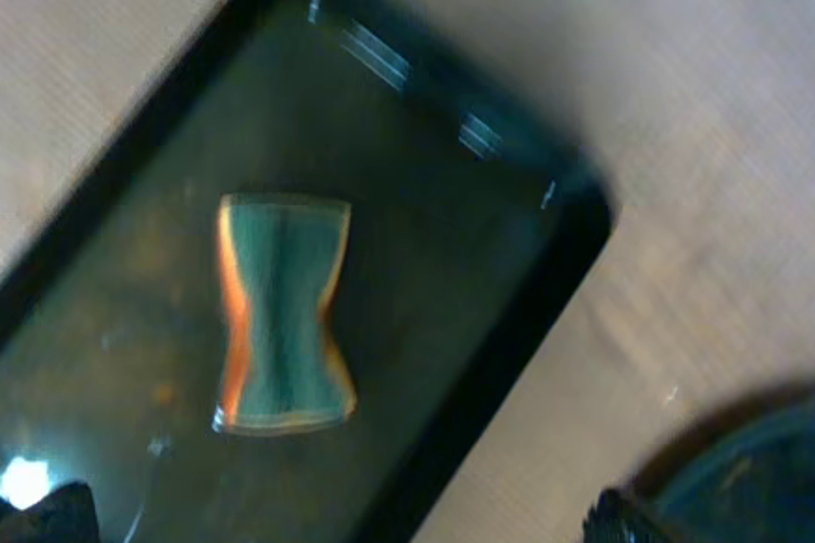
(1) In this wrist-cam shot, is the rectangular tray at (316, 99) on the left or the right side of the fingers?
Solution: Left, I think.
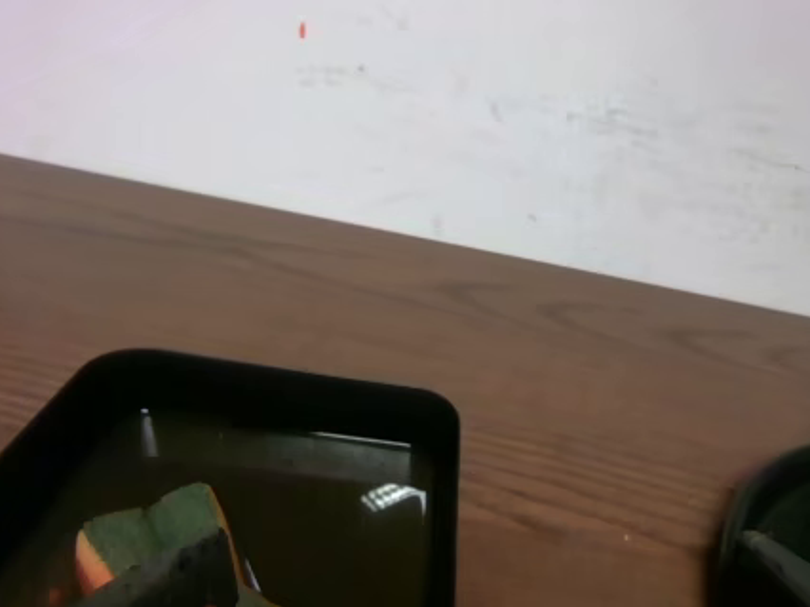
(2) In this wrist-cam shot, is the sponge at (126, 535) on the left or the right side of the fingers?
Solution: Left, I think.
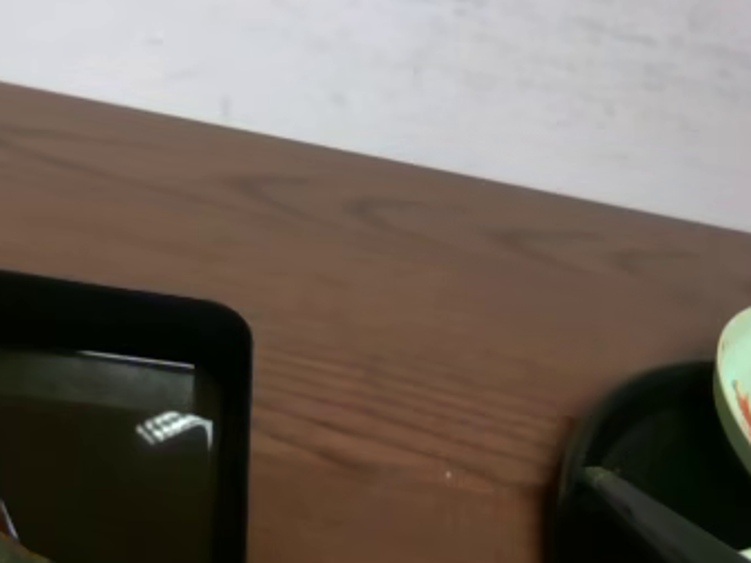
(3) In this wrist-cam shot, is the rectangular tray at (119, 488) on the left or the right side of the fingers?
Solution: Left, I think.
